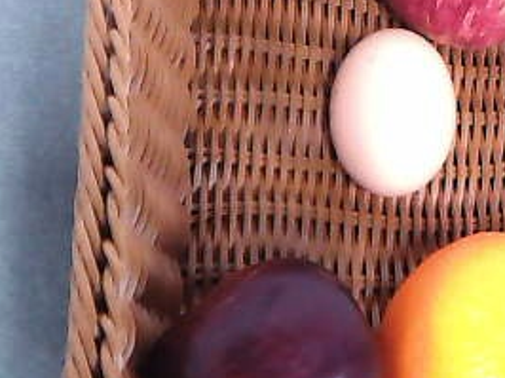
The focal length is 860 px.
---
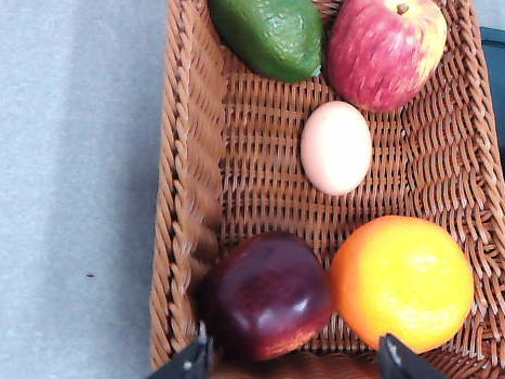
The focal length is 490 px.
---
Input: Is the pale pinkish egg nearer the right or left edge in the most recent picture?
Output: right
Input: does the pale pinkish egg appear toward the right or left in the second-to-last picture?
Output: right
